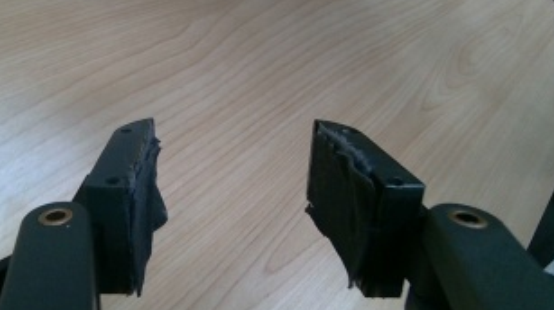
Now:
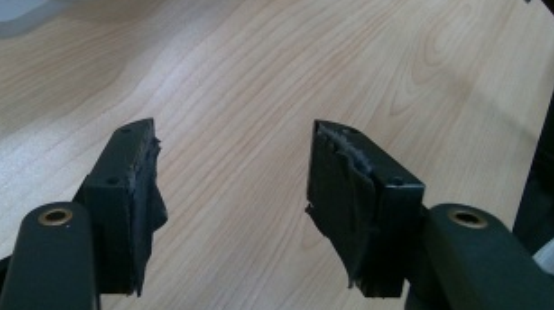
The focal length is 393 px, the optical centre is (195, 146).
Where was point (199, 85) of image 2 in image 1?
[251, 51]
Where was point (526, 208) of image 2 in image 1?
[549, 220]
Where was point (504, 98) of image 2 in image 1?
[535, 117]
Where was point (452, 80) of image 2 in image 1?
[483, 91]
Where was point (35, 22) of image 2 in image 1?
out of view
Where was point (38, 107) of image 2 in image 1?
[117, 42]
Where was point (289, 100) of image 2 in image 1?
[329, 78]
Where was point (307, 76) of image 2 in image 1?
[347, 62]
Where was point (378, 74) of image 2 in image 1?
[412, 72]
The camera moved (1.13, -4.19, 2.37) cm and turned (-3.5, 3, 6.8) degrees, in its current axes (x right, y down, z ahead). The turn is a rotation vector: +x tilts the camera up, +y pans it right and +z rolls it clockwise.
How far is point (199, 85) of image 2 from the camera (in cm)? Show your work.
In image 1: (251, 51)
Lens distortion: small
Corrected for the turn = (251, 51) rotated by (3.5, -3, -6.8) degrees = (218, 21)
Shift in y = 21 - 85 = -64 px
Pixels from centre = 21 - 146 = -125 px
Depth = (focal length * move down - pixels from centre * move ahead) / shift = (393 * (-4.19) - (-125) * 2.37) / (-64) = (-1646.67 - (-296.25)) / (-64) = -1350.42 / (-64) = 21.1 cm
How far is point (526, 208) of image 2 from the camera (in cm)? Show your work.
In image 1: (549, 220)
Lens distortion: small
Corrected for the turn = (549, 220) rotated by (3.5, -3, -6.8) degrees = (516, 154)
Shift in y = 154 - 208 = -54 px
Pixels from centre = 154 - 146 = 8 px
Depth = (focal length * move down - pixels from centre * move ahead) / shift = (393 * (-4.19) - 8 * 2.37) / (-54) = (-1646.67 - 18.96) / (-54) = -1665.63 / (-54) = 30.8 cm
